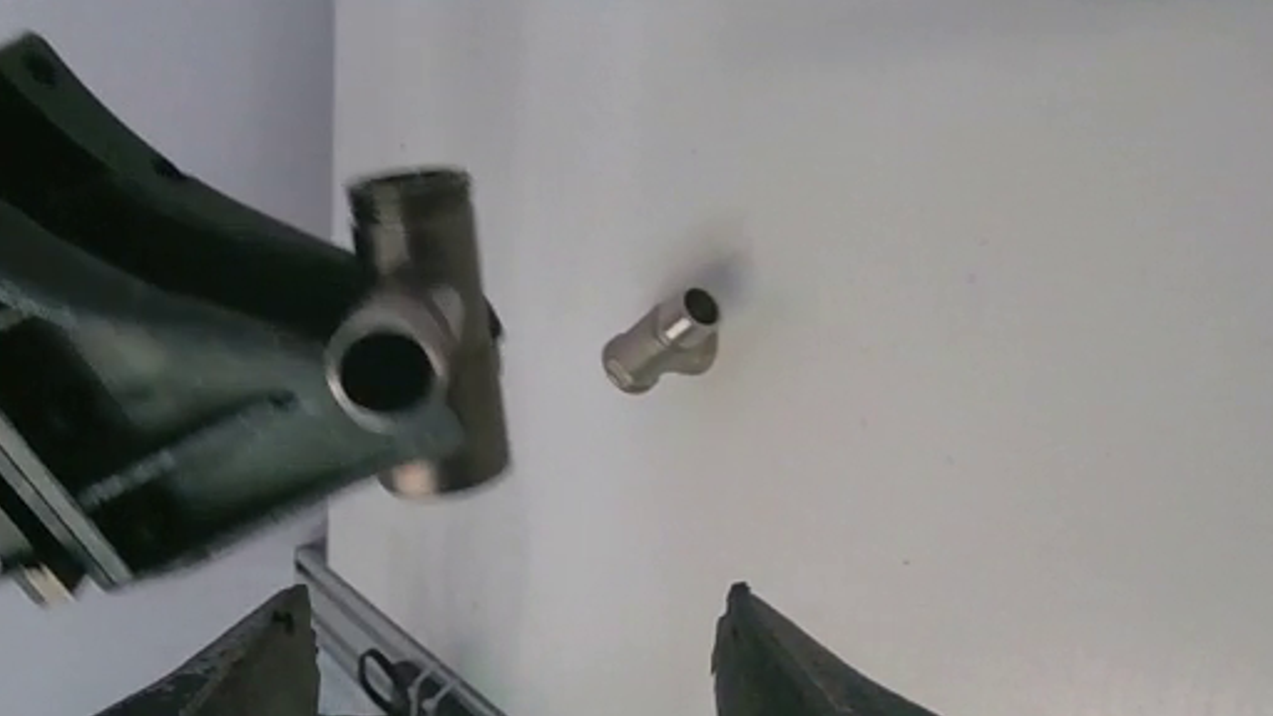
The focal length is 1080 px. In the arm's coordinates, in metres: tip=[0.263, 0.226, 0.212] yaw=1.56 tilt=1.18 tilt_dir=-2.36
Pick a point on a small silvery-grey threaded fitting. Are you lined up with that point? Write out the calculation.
Small silvery-grey threaded fitting: pixel (670, 341)
Spot straight below the gripper: (1270, 479)
Error right in the image ~ -0.199 m
Error up in the image ~ 0.023 m
Image right, in the arm's axes = (cos(yaw), sin(yaw)) = (cos(1.56), sin(1.56)) = (0.011, 1.000)
Image up, in the arm's axes = (-sin(yaw), cos(yaw)) = (-1.000, 0.011)
Move = error right * image right + error up * image up = -0.199 * (0.011, 1.000) + 0.023 * (-1.000, 0.011) = (-0.025, -0.199) m
New position = tip + move = (0.263, 0.226) + (-0.025, -0.199) = (0.238, 0.027) m
Length of the move = sqrt((-0.025)**2 + (-0.199)**2) = 0.201 m
Lined up (within 0.02 m)? 0.201 >= 0.02, so no
